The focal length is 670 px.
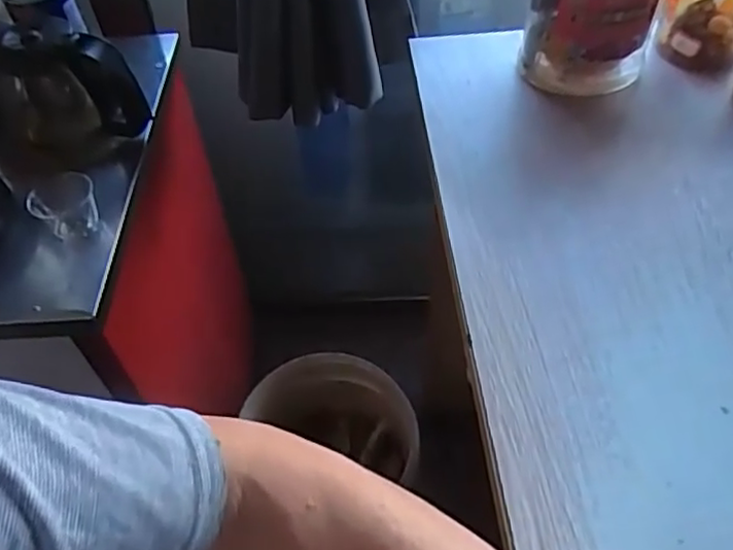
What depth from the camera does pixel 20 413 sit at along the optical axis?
0.915ft

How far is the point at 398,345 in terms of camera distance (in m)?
1.335

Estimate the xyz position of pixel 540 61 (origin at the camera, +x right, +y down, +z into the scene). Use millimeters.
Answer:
(165, -203, 618)

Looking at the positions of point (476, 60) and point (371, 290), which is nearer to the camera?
point (476, 60)

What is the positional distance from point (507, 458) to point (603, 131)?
316mm

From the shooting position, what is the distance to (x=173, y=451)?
1.025 feet

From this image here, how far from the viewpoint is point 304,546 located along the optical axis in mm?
324

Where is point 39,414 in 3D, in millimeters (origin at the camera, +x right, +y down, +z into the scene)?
(-136, 57, 285)

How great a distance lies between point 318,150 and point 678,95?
736 millimetres

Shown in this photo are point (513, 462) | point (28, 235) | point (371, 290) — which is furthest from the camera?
point (371, 290)

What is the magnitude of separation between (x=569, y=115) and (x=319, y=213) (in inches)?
31.99

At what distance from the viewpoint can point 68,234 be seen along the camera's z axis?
59.0cm

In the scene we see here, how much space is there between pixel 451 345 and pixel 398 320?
0.371 ft

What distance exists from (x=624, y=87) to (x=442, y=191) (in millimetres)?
217

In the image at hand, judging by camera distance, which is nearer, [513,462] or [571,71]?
[513,462]

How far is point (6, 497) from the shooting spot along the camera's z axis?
257 millimetres

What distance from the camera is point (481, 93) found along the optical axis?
0.616 m

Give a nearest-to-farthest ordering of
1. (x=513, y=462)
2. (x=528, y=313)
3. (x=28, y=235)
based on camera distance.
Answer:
(x=513, y=462), (x=528, y=313), (x=28, y=235)

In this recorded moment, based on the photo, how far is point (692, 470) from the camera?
0.397m

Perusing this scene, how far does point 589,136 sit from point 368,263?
2.663 feet

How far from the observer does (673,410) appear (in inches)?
16.54

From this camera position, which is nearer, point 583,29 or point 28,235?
point 583,29

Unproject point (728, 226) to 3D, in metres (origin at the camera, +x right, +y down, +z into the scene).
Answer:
(0.276, -0.038, 0.508)
